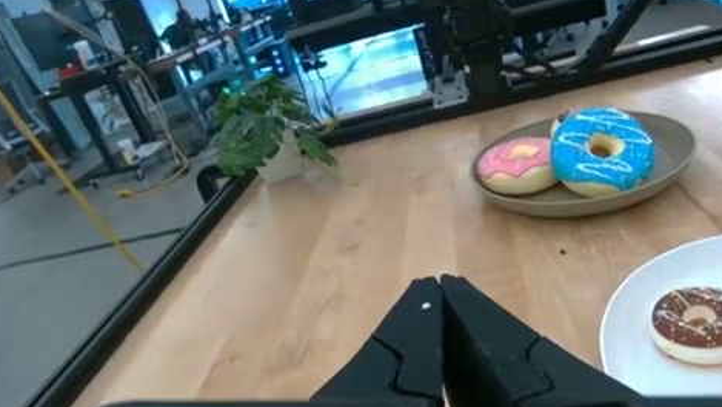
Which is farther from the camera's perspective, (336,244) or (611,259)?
(336,244)

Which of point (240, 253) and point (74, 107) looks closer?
point (240, 253)

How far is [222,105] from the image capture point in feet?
2.24

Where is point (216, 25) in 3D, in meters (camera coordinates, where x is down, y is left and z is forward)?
(-1.508, 1.222, 4.278)

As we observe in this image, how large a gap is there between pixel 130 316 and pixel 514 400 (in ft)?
1.59

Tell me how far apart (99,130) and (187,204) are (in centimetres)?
118.8

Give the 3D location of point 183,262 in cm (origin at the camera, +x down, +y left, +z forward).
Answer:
(6.6, 19.5, 56.1)

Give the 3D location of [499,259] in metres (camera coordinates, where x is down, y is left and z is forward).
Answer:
(0.045, -0.110, 0.390)

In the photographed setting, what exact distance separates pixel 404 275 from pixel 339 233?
4.64 inches

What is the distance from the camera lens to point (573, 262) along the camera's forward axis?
35.9cm

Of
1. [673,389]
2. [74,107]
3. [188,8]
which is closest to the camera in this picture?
[673,389]

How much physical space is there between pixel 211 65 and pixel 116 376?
4127 mm

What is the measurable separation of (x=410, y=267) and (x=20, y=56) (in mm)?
4236

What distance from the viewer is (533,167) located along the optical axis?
435mm

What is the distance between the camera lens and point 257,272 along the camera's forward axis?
1.620 ft

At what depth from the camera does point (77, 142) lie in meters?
3.86

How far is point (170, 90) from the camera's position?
3941mm

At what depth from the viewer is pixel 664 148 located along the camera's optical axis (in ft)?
1.43

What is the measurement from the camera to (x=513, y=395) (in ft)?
0.20

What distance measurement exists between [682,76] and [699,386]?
0.52 metres

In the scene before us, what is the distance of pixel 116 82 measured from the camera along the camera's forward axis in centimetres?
369.4

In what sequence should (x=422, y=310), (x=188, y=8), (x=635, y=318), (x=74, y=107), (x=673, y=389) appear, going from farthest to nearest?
(x=188, y=8)
(x=74, y=107)
(x=635, y=318)
(x=673, y=389)
(x=422, y=310)

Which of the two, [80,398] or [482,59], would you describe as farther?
[482,59]
